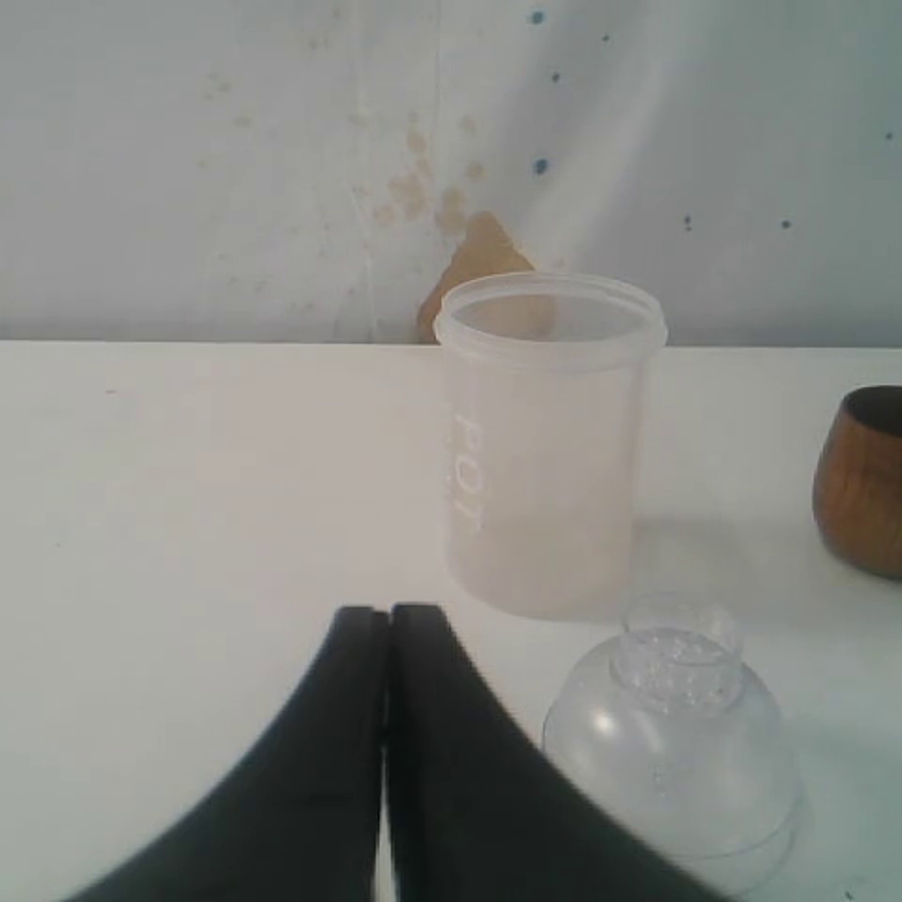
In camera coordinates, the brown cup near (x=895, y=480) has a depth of 42.2cm.
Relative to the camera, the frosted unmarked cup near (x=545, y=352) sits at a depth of 36.7cm.
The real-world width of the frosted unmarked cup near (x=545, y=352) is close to 8.2cm.
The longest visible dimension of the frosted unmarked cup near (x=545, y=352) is 16.2cm.
